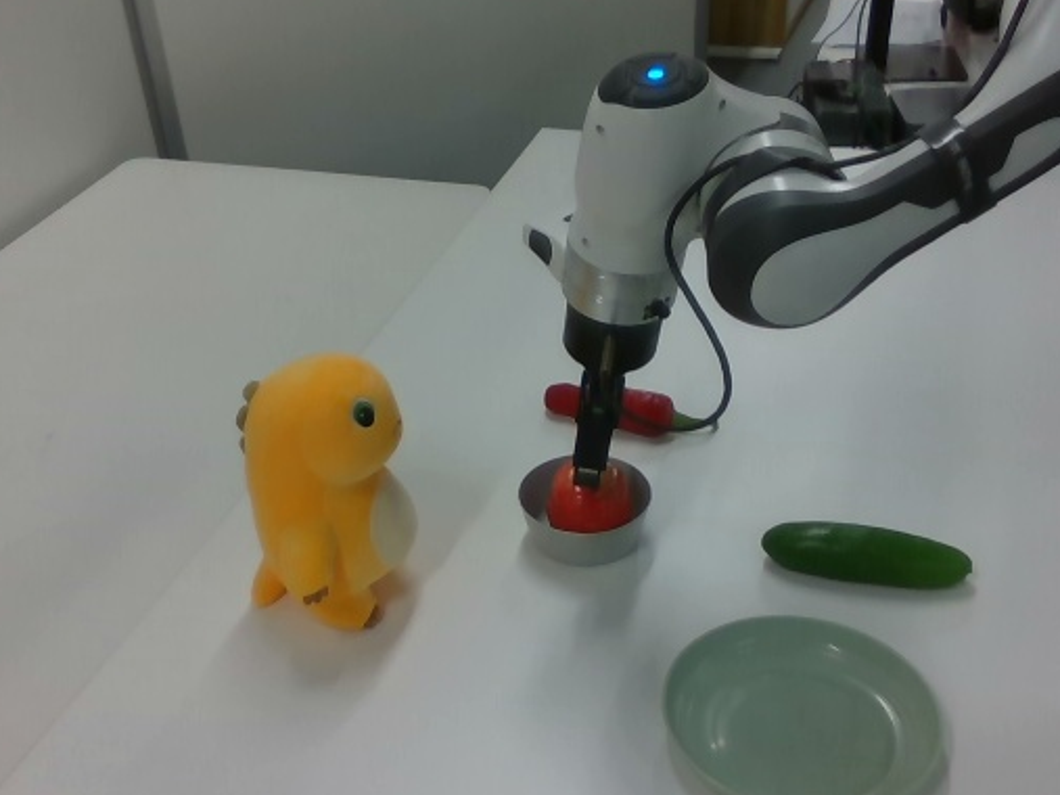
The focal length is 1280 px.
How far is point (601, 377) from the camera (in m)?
0.98
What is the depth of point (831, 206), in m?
0.79
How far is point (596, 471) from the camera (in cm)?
104.1
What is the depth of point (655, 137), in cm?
82.2
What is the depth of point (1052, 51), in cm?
75.8
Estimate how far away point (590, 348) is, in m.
0.97
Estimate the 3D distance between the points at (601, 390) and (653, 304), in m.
0.09
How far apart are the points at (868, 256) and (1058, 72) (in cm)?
14.8
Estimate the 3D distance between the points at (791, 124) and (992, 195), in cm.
14.0
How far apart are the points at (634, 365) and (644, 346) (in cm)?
1.8
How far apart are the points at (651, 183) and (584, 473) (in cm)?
27.3
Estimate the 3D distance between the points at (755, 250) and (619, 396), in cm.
23.3
